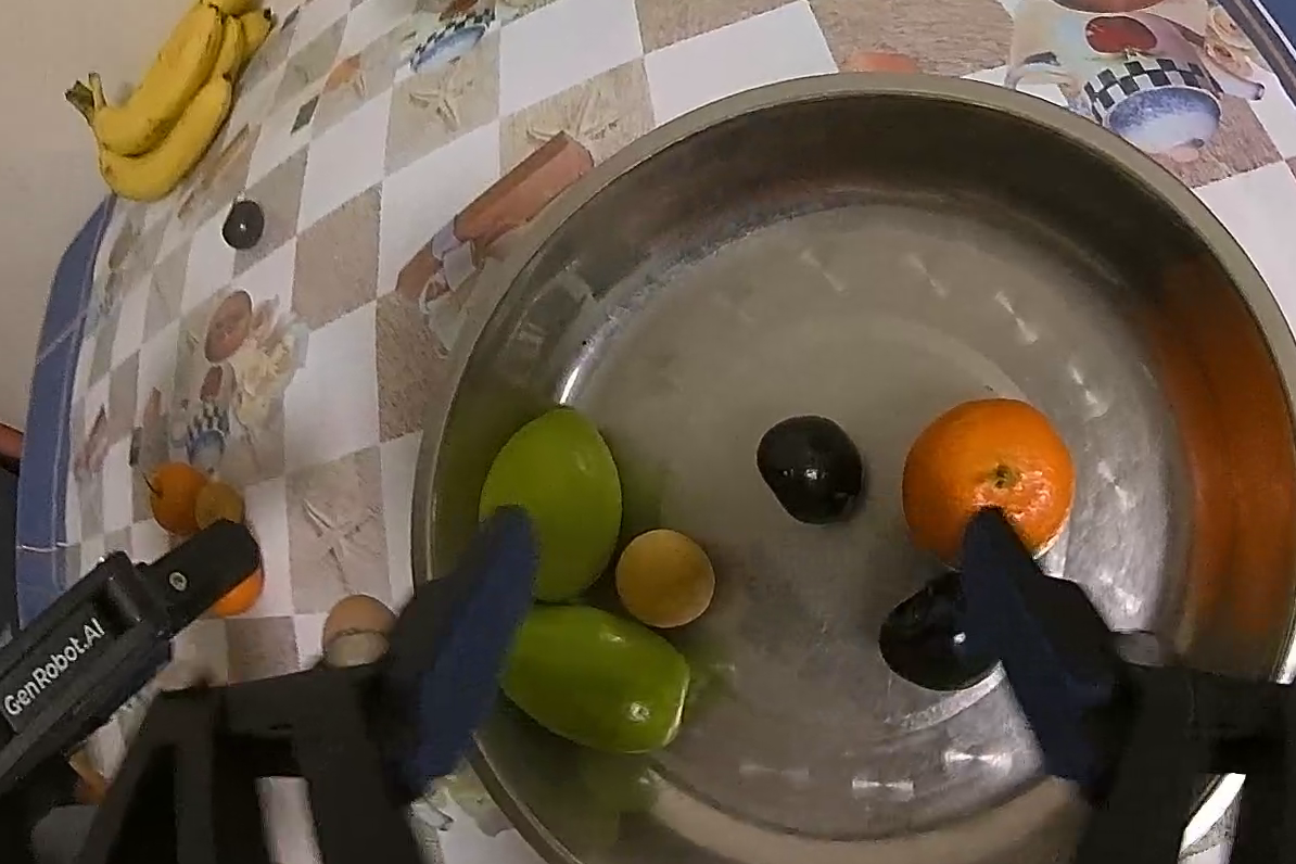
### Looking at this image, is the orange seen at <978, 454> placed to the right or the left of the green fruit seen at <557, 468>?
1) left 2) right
2

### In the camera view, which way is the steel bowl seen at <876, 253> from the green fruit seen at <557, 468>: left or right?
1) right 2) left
1

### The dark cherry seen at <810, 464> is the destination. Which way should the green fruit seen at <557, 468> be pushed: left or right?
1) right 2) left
1

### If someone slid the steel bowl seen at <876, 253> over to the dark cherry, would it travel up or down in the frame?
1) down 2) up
1

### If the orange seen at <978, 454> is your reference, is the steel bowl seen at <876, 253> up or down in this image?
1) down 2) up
2

